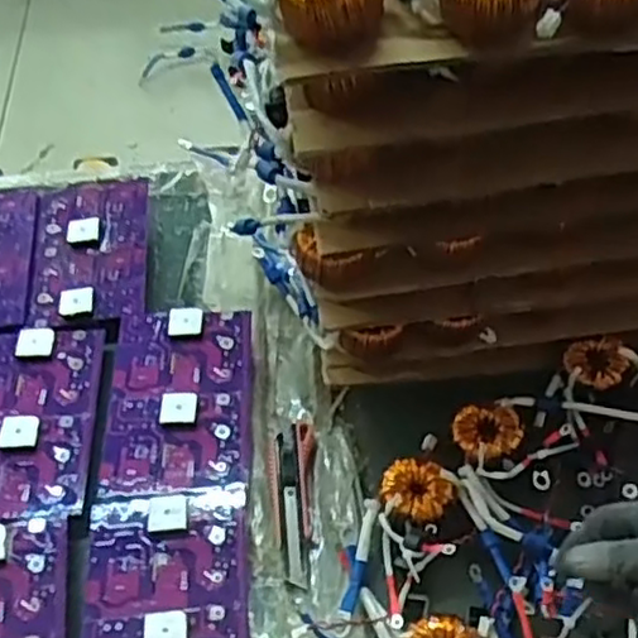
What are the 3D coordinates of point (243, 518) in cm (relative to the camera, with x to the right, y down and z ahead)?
(-6.3, 16.7, 65.6)

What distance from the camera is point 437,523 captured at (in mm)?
629

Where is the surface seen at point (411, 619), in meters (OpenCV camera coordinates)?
(0.071, 0.233, 0.595)

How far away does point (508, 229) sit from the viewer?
0.618 meters

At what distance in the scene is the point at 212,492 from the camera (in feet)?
2.181

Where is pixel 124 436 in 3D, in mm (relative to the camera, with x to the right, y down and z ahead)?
(-168, 103, 698)

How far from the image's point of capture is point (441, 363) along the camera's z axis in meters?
0.733

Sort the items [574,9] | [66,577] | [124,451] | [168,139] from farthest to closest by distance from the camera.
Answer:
[168,139] > [124,451] > [66,577] > [574,9]

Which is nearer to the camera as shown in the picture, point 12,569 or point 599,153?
point 599,153

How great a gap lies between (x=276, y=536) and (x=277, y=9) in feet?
1.285

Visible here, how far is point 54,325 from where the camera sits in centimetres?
78.5

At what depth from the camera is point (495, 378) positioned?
76.4 centimetres

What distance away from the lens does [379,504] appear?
639mm

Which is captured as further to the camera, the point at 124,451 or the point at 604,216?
the point at 124,451

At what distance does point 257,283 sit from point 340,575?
32.0 centimetres

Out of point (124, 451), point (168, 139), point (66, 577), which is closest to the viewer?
point (66, 577)

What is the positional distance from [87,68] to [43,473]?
0.719 meters

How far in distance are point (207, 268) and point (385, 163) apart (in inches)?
13.15

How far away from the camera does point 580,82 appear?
1.707ft

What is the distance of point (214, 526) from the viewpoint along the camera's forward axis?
25.18 inches

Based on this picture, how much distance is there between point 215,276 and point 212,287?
0.50 inches

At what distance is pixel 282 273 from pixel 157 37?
56.4 centimetres

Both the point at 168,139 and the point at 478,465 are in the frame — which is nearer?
the point at 478,465
